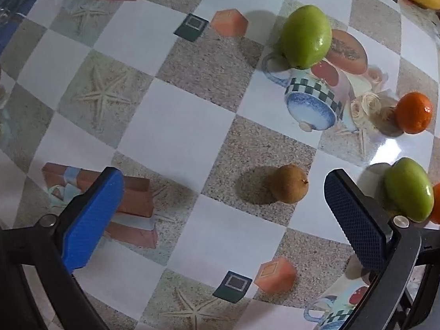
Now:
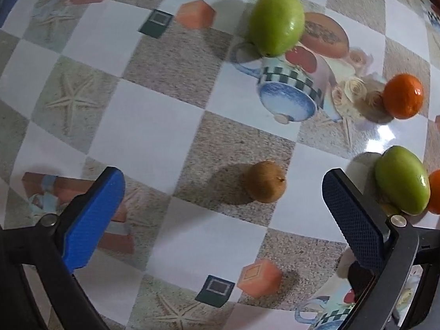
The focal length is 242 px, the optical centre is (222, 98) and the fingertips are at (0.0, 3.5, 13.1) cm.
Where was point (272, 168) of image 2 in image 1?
[297, 171]
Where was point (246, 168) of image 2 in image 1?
[271, 171]
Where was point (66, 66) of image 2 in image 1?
[97, 61]
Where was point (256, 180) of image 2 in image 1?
[281, 182]
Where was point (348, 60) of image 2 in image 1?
[366, 76]
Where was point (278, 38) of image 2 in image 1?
[308, 52]
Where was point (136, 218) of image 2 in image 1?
[162, 213]
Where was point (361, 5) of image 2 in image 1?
[380, 25]
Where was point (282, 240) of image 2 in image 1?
[299, 239]
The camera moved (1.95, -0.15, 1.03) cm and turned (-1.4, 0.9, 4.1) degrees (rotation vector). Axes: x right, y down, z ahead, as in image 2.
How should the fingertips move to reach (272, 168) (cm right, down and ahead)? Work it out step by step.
In image 1: (297, 171)
Lens distortion: too large to triangulate
Depth by eye ≈ 13.6 cm
Right of the camera ≈ 3.0 cm
Down from the camera ≈ 4.1 cm
From the fingertips = (right, down, depth) - fingertips = (3.0, 4.1, 13.6) - (0.0, 3.5, 13.1) = (3.0, 0.6, 0.5) cm
If I closed now, would that point be between the fingertips? maybe
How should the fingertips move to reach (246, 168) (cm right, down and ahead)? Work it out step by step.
In image 1: (271, 171)
Lens distortion: small
With the camera's turn undone = (271, 171) rotated by (1.4, -0.9, -4.1) degrees = (272, 161)
Shift in x = 272 - 246 = 26 px
Pixels from centre = 272 - 222 = 50 px
Depth = (focal length * move right - pixels from centre * move ahead) / shift = (242 * 1.95 - 50 * 1.03) / 26 = (471.9 - 51.5) / 26 = 420.4 / 26 = 16.2 cm
Right of the camera ≈ 1.7 cm
Down from the camera ≈ 4.9 cm
From the fingertips = (right, down, depth) - fingertips = (1.7, 4.9, 16.2) - (0.0, 3.5, 13.1) = (1.7, 1.4, 3.1) cm
If I closed now, would that point be between the fingertips? no
